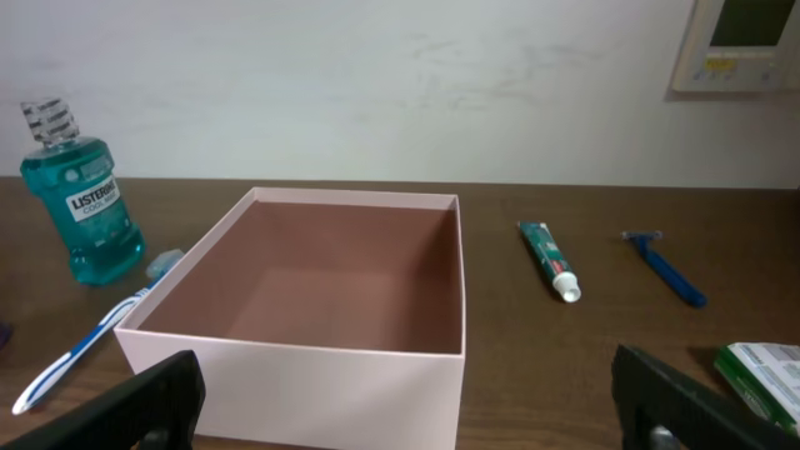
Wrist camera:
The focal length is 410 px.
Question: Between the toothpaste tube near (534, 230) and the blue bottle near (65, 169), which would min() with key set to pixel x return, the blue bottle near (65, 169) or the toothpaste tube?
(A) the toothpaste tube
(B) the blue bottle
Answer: (B)

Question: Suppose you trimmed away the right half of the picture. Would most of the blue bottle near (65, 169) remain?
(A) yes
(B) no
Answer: (A)

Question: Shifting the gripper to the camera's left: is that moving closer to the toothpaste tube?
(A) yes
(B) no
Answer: (B)

